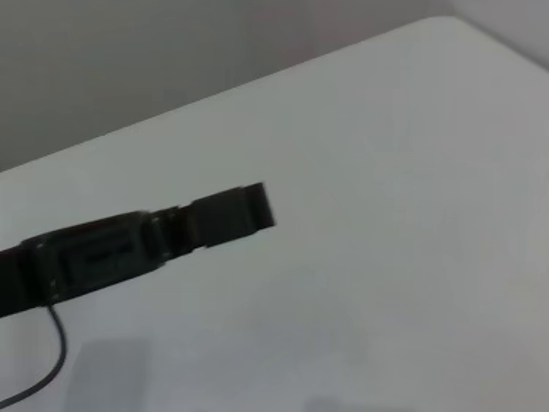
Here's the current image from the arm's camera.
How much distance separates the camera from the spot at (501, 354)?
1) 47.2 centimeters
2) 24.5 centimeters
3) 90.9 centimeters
1
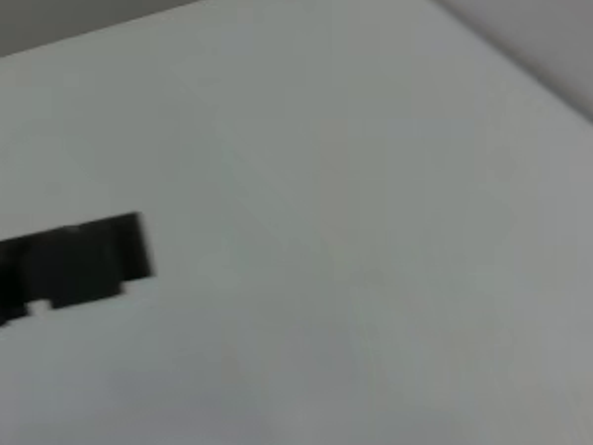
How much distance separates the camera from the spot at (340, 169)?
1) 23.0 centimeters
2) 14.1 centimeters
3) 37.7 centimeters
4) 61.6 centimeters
4
